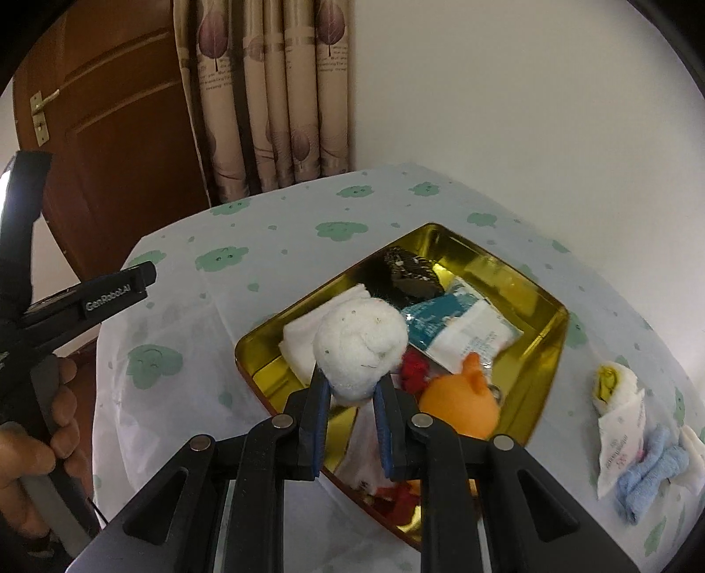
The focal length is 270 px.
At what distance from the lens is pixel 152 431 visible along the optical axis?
5.97 inches

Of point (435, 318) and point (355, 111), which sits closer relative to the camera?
point (435, 318)

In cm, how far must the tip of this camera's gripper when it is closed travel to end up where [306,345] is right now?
5.8

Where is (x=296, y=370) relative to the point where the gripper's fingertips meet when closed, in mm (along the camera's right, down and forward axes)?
(-38, 13, 49)

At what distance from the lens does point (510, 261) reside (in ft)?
1.028

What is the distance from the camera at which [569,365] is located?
20.9 cm

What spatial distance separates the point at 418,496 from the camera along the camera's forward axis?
0.408 ft

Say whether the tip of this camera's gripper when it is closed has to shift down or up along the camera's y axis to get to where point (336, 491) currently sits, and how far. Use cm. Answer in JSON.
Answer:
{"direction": "down", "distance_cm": 9.1}

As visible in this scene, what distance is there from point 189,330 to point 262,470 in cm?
20.9

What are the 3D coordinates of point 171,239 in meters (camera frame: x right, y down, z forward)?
(-0.257, -0.085, 0.321)

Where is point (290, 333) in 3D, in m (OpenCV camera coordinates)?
(-0.041, 0.023, 0.178)

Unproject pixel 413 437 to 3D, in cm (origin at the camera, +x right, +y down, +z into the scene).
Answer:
(1.9, 4.2, 7.3)

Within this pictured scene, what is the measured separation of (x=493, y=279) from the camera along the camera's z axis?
0.253 metres

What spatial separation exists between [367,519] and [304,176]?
2.590ft

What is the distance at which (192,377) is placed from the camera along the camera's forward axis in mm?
190

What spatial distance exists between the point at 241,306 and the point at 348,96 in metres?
0.708

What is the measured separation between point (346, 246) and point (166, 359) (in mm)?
233

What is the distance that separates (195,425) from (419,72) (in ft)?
2.210

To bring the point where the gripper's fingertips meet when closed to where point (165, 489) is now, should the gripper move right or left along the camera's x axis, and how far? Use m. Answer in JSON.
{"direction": "left", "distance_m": 0.048}

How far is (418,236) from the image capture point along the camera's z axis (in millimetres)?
269

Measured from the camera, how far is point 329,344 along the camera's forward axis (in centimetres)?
9.7

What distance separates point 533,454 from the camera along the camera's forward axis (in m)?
0.155

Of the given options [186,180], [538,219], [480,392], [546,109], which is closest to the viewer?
[480,392]

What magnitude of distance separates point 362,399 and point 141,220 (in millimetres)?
796

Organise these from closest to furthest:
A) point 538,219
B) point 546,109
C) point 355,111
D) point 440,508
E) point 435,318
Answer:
point 440,508 → point 435,318 → point 546,109 → point 538,219 → point 355,111

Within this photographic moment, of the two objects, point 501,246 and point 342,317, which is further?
point 501,246
